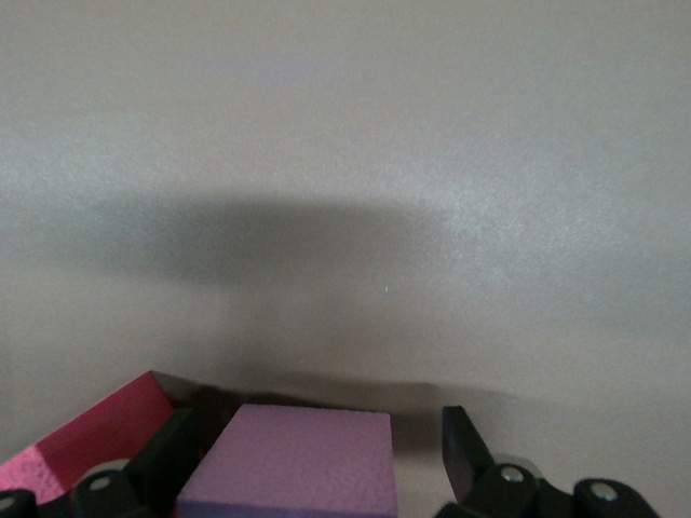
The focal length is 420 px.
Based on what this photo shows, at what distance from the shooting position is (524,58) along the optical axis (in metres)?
0.154

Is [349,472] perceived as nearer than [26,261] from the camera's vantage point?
Yes

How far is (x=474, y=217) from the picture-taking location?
0.159m

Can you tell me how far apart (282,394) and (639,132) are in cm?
17.0

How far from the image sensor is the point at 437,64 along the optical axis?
0.156 m

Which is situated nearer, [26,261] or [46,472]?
[46,472]

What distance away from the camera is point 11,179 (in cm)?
16.8

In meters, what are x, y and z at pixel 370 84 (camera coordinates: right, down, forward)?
(0.009, -0.067, 0.158)

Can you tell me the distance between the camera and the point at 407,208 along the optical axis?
160mm

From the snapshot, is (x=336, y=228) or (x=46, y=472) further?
(x=336, y=228)

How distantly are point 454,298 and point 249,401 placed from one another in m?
0.092

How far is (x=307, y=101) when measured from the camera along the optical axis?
0.160m

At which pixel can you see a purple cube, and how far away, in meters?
(293, 469), 0.127 meters

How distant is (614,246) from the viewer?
6.18 inches

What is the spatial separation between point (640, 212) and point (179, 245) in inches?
7.01

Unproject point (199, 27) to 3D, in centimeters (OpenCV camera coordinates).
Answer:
(-5.8, -9.0, 16.0)

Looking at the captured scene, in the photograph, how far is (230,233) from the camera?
0.541ft

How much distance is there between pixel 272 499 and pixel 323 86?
140 mm
